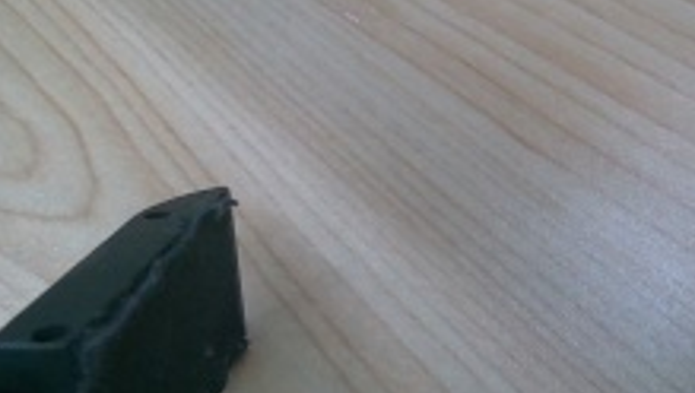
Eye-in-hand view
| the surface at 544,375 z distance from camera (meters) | 0.096 |
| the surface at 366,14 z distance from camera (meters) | 0.130 |
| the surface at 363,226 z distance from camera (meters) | 0.111 |
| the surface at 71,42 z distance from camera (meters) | 0.136 |
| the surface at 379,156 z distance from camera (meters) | 0.116 |
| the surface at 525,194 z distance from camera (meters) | 0.109 |
